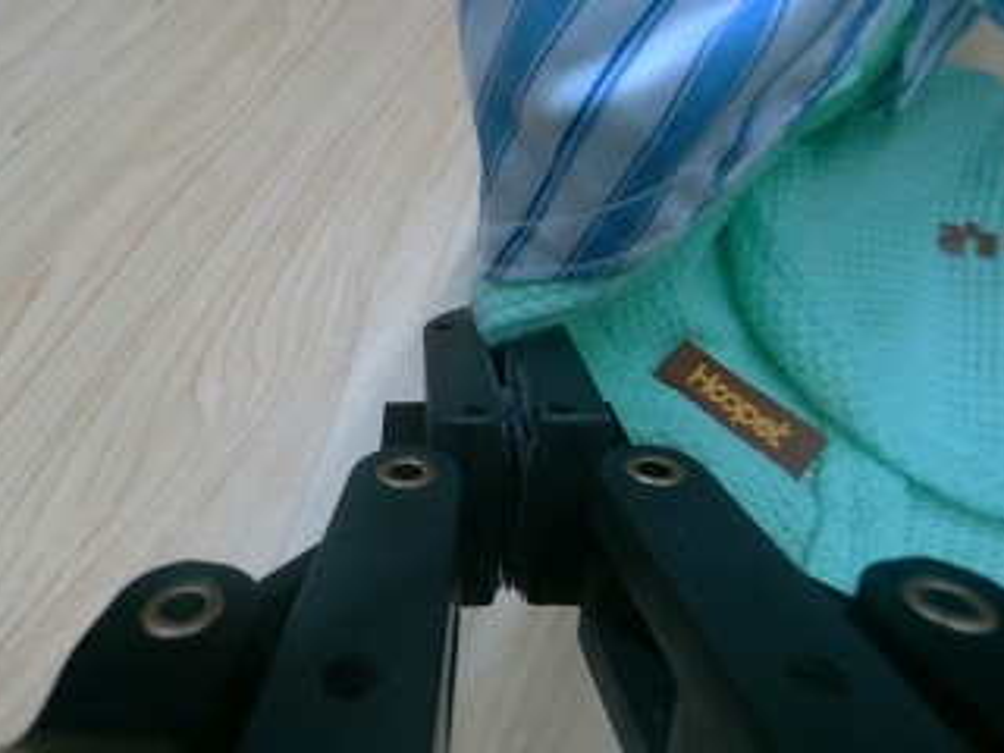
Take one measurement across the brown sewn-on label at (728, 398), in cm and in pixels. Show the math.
True size ≈ 2.8 cm
Edge pixels: (671, 357), (814, 460)
Size in pixels = √((814 - 671)² + (460 - 357)²) = 176 px
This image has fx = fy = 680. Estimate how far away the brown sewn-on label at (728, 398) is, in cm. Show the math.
Depth = focal length · true size / size in pixels = 680 · 2.8 / 176 = 10.8 cm
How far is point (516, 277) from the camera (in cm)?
10.1
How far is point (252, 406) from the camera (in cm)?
15.9
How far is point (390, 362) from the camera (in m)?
0.159
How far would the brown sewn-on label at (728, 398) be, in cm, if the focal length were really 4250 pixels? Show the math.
Depth = focal length · true size / size in pixels = 4250 · 2.8 / 176 = 67.6 cm
